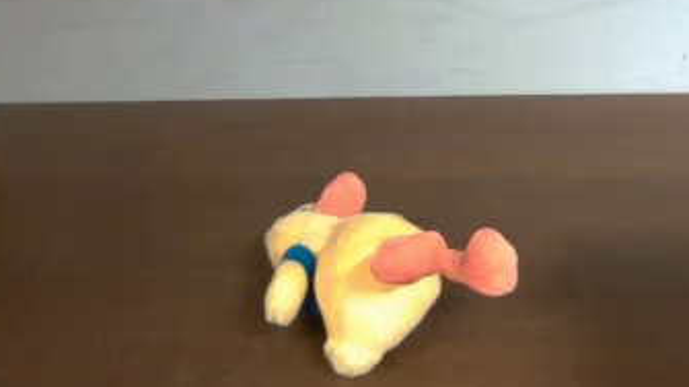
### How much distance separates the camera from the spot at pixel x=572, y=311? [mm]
350 millimetres

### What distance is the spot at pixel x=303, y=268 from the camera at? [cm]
34.4 centimetres

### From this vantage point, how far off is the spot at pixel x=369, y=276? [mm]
315 millimetres

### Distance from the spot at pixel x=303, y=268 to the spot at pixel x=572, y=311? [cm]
14.6 centimetres

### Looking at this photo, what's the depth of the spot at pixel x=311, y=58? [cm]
62.4 centimetres

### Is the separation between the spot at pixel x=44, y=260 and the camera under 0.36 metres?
no

